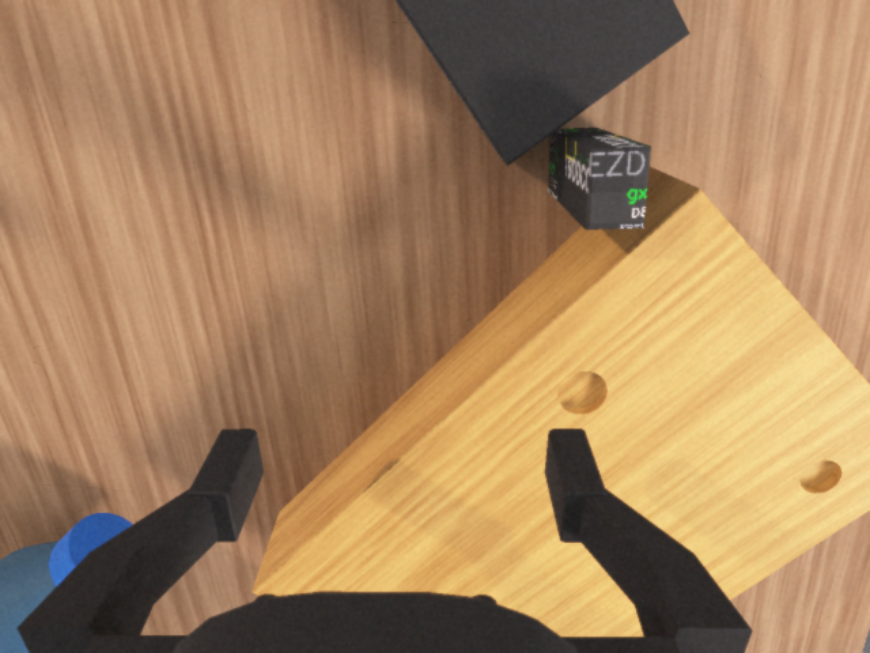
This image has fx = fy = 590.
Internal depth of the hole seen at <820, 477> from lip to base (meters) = 0.004
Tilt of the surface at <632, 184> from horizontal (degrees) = 0
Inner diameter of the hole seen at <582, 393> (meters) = 0.015
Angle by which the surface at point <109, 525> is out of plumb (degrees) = 0
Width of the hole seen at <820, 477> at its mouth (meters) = 0.013
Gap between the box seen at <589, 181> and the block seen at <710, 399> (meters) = 0.007
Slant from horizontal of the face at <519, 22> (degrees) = 0
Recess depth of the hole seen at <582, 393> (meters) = 0.004
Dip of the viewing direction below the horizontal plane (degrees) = 67
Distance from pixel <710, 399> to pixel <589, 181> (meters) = 0.083
